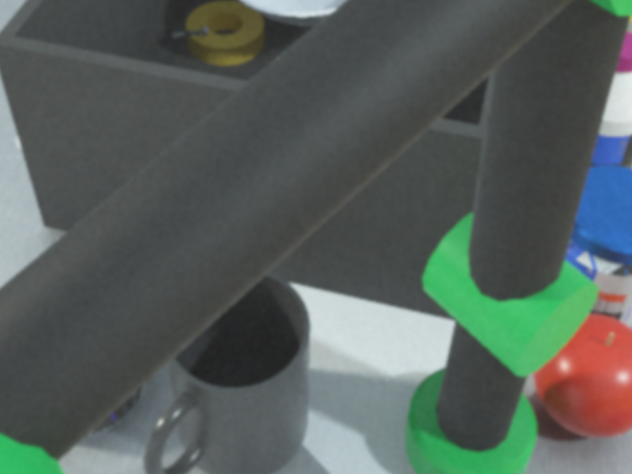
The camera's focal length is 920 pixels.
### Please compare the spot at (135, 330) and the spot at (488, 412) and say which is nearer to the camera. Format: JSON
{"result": "spot at (135, 330)"}

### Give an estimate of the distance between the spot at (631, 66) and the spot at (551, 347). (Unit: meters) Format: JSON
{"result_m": 0.245}

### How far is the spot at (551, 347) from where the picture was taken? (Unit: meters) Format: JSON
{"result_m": 0.444}

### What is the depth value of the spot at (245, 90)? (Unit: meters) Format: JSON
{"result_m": 0.241}

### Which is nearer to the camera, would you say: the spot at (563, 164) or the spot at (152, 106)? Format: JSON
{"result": "spot at (563, 164)"}

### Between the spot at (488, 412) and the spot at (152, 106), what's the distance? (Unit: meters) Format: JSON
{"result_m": 0.256}

